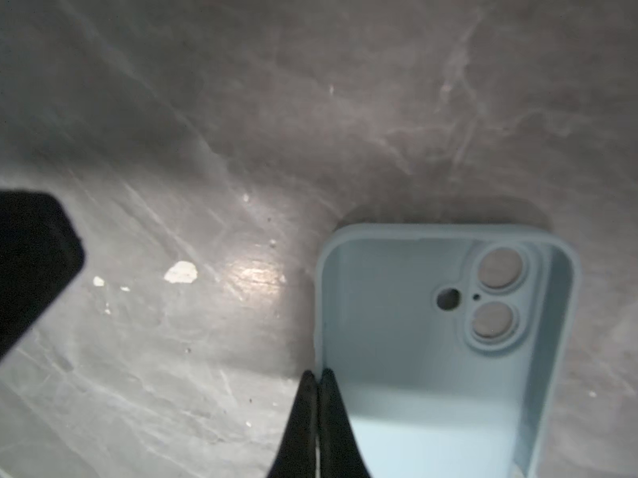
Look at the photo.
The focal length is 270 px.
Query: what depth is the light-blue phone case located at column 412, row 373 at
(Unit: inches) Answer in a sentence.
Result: That's 3.9 inches.
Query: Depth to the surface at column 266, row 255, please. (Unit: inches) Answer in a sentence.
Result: The depth is 3.8 inches.
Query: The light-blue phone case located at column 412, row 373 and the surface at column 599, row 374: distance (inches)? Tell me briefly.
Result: About 2.6 inches, straight-line.
